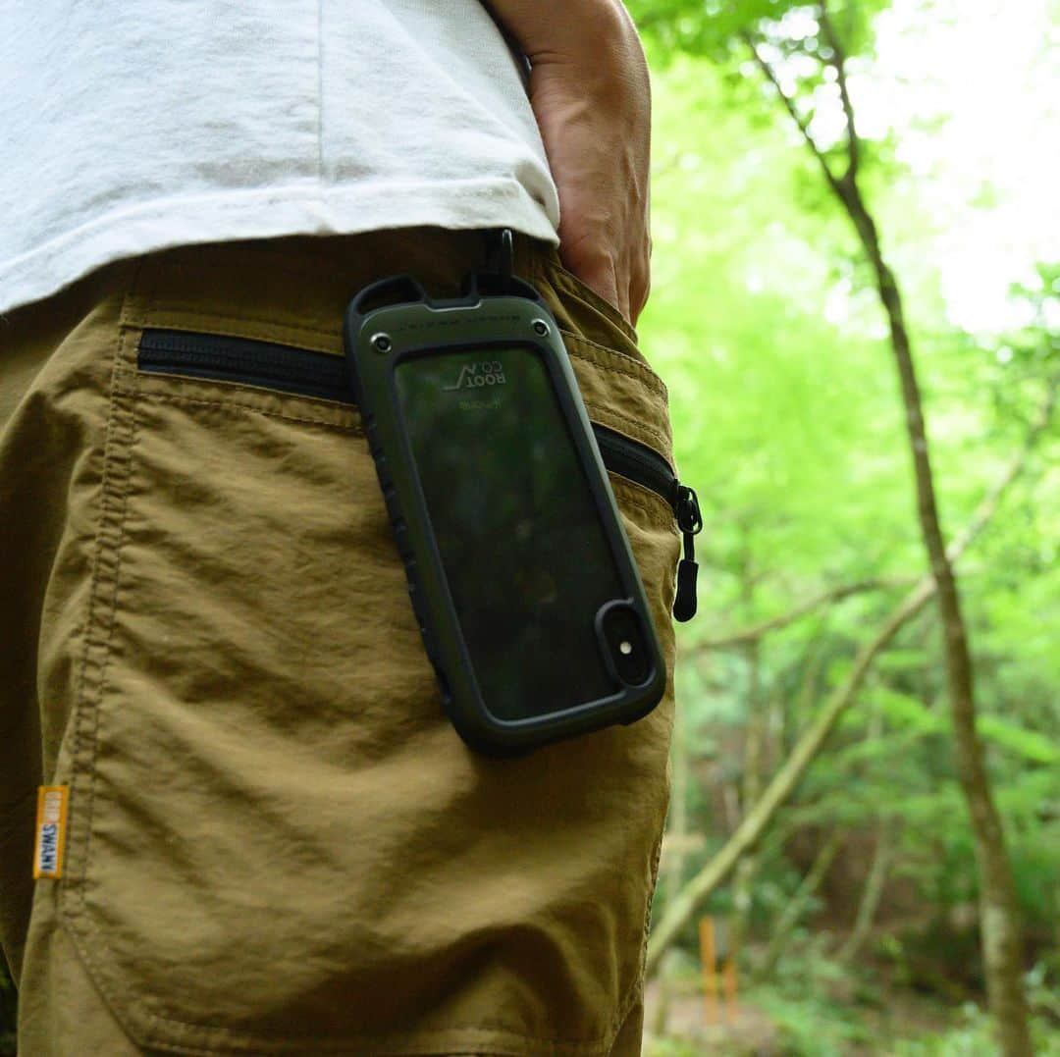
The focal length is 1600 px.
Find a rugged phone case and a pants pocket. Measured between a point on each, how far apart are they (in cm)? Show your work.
Rugged phone case: pixel (373, 384), depth: about 51.8 cm
Pants pocket: pixel (332, 739), depth: about 49.9 cm
Offset in the image plane: about 11.3 cm
Depth offset = 51.8 - 49.9 = 1.9 cm
Distance = sqrt(offset in the image plane^2 + depth offset^2) = sqrt(11.3^2 + 1.9^2) = 11.5 cm
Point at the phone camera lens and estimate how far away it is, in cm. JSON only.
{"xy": [625, 645], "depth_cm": 52.8}
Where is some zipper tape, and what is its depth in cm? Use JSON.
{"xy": [336, 387], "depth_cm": 53.0}
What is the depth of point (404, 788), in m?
0.49
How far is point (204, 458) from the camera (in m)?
0.51
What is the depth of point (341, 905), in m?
0.47
